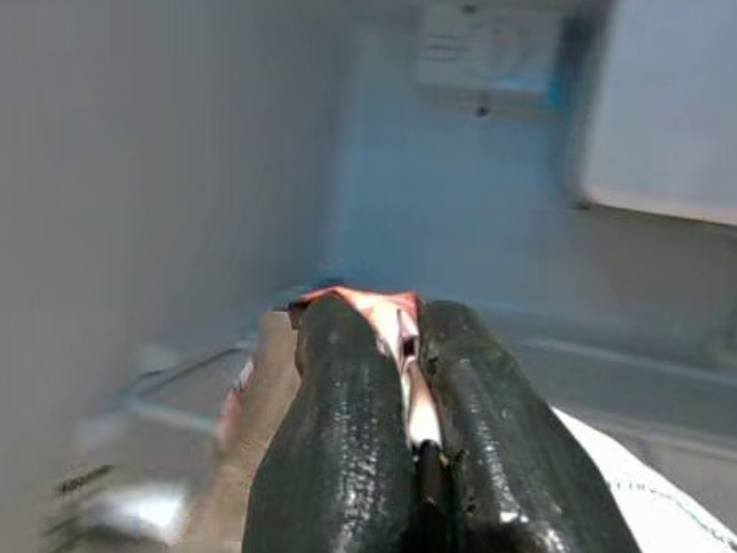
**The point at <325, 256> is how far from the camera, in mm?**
445

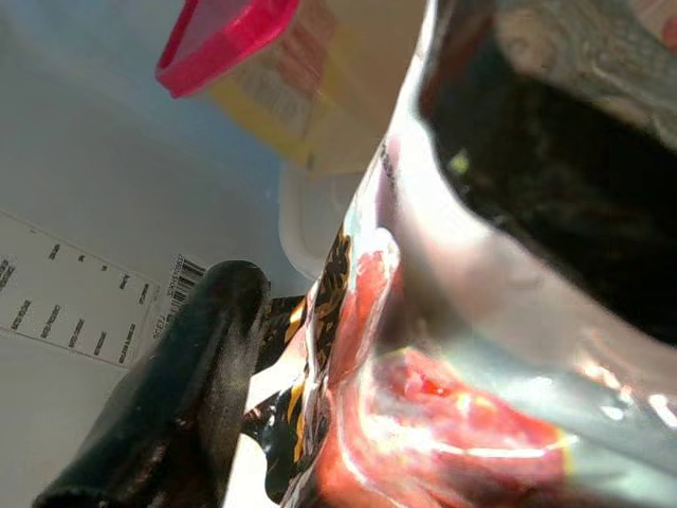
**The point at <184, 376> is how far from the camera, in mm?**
62

